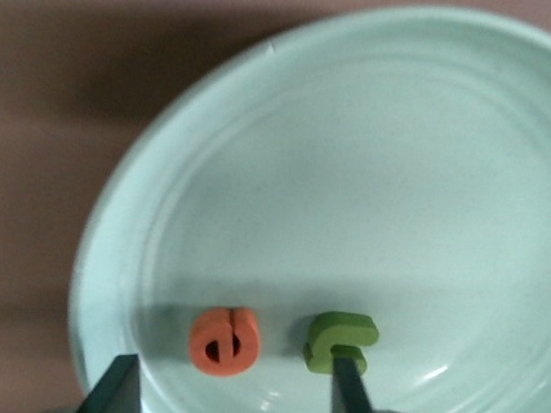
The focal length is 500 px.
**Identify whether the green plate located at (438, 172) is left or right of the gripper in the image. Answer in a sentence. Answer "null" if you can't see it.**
The answer is right.

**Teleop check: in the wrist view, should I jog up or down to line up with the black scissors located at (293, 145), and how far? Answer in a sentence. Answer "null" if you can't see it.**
null

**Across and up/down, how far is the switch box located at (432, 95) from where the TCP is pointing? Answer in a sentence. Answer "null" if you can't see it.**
null

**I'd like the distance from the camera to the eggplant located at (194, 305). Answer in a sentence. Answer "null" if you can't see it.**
null

